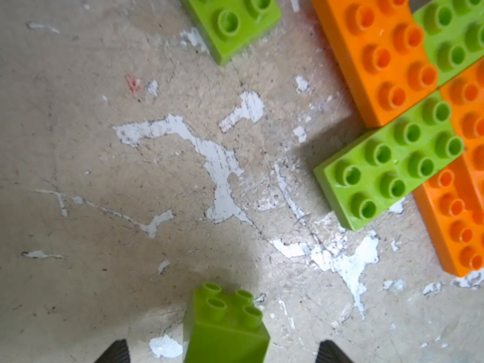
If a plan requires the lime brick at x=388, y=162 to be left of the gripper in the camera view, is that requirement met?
no
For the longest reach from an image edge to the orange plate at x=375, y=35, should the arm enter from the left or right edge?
left
